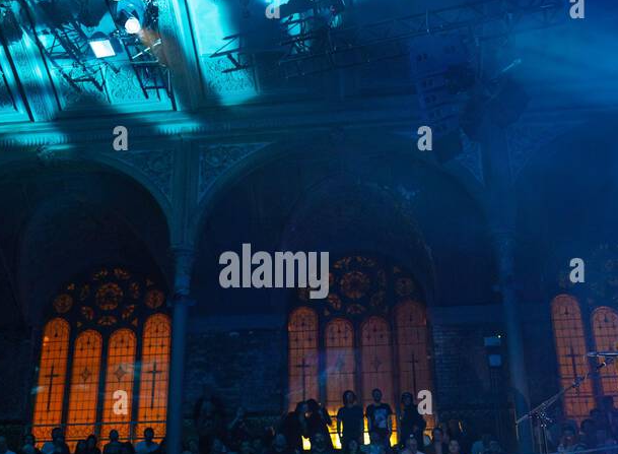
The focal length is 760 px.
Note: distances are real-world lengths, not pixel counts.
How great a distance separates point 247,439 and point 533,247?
7.65 m

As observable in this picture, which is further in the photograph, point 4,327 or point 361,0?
point 4,327

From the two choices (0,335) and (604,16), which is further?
(0,335)

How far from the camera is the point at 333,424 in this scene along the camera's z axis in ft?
47.4

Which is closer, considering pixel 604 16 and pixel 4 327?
pixel 604 16

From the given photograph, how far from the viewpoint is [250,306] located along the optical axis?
16.7 meters

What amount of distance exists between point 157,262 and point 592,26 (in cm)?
986

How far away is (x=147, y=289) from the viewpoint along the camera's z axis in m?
17.7

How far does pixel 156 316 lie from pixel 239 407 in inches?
156

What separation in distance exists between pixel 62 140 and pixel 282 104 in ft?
14.6

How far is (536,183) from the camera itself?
15630 mm

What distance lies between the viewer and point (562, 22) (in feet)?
45.0

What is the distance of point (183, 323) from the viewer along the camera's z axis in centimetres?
1330

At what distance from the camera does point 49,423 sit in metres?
16.0

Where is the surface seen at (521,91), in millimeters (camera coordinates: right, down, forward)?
(3255, -2038, 12188)

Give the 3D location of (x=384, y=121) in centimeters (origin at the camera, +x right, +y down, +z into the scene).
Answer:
(140, -196, 1477)

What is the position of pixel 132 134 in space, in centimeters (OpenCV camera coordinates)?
(-352, -180, 1518)

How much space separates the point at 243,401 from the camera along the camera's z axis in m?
15.7

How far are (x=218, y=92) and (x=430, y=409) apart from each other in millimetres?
7592

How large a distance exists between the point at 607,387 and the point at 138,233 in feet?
34.1

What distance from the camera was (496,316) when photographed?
1596 centimetres
